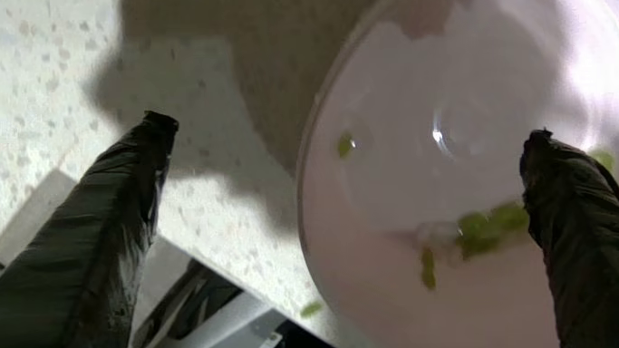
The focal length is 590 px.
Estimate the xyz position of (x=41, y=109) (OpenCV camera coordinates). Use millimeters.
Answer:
(-82, -20, 178)

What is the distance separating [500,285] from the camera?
0.632ft

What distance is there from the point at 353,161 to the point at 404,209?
0.081 feet

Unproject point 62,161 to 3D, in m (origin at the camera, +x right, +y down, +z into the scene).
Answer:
(-0.078, -0.004, 0.186)

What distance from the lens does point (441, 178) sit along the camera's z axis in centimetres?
19.2

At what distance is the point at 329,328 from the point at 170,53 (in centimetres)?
11.6

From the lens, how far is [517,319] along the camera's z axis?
18.4cm

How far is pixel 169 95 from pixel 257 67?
2.8 centimetres

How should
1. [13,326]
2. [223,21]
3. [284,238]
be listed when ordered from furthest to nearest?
1. [284,238]
2. [223,21]
3. [13,326]

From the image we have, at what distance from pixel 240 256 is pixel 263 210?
21 mm

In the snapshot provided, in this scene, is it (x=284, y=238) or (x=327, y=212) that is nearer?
(x=327, y=212)

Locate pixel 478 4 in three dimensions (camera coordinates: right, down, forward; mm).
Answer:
(47, -47, 169)

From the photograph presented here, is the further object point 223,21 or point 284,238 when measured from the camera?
point 284,238

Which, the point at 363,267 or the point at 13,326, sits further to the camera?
the point at 363,267

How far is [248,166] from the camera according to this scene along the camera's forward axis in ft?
0.64

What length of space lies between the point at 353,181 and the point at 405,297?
1.54 inches

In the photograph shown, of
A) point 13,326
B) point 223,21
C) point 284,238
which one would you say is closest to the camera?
point 13,326

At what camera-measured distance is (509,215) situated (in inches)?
7.84

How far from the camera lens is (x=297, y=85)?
18.3 centimetres

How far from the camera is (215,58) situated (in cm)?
17.7

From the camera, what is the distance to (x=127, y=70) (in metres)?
0.18

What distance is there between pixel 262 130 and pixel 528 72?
8.2 cm

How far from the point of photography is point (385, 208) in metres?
0.19
